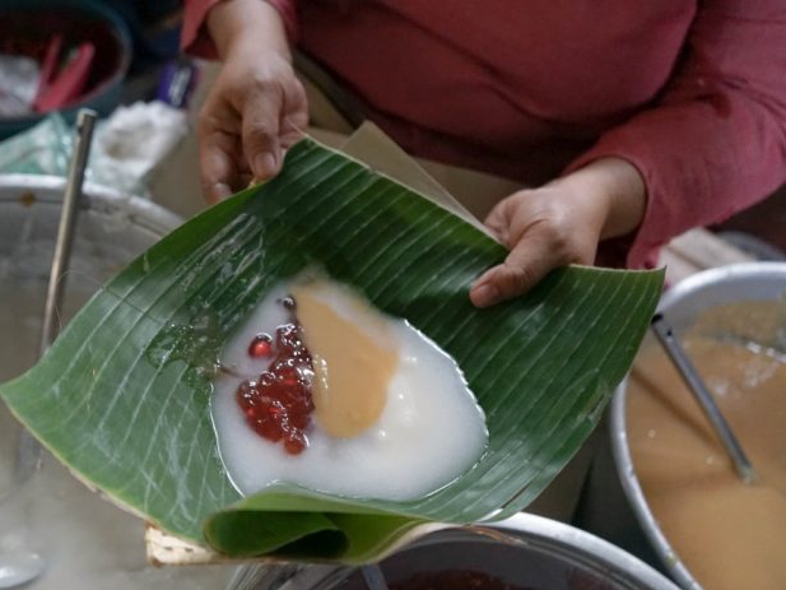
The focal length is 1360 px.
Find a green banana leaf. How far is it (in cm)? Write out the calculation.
Pixel: (376, 251)
Edges: (4, 394), (646, 323)
Apparent size = √((646 − 4)² + (394 − 323)²) = 646 px
Actual size ≈ 35.9 cm
Depth = focal length × actual size ÷ apparent size = 1360 × 35.9 ÷ 646 = 75.6 cm
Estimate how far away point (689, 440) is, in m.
1.007
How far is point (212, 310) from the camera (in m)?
0.772
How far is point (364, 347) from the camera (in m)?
0.767
